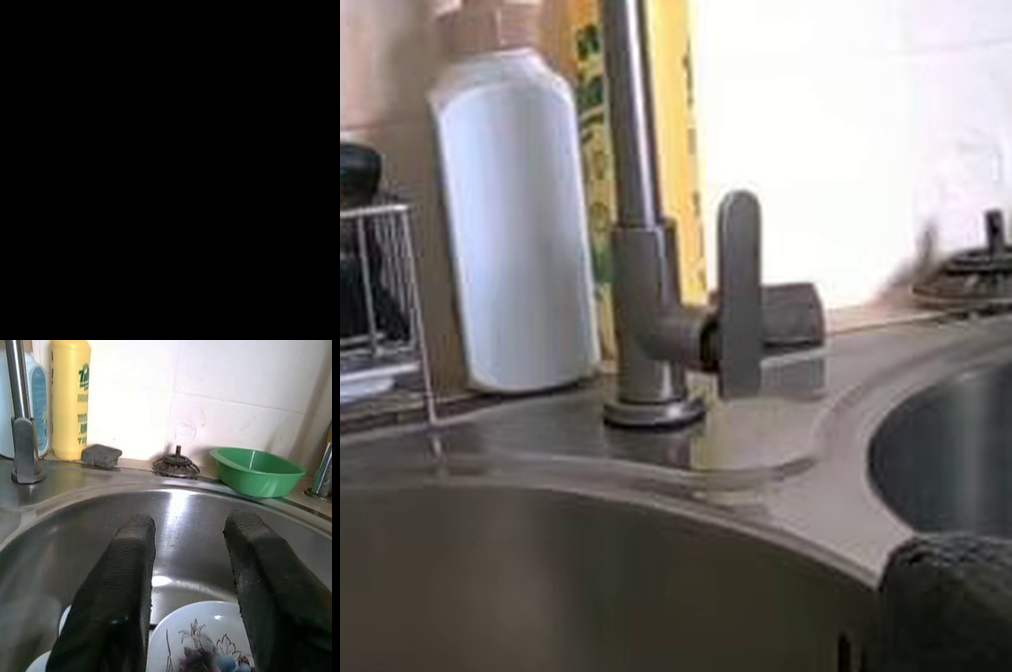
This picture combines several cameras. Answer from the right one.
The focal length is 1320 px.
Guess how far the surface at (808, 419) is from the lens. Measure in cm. I'd say 47 cm.
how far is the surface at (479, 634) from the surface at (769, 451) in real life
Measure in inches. Looks like 4 in.
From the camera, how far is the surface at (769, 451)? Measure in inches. 17 in.
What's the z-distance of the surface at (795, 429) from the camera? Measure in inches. Around 18 in.
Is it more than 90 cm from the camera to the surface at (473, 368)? nope
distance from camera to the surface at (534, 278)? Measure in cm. Approximately 50 cm.
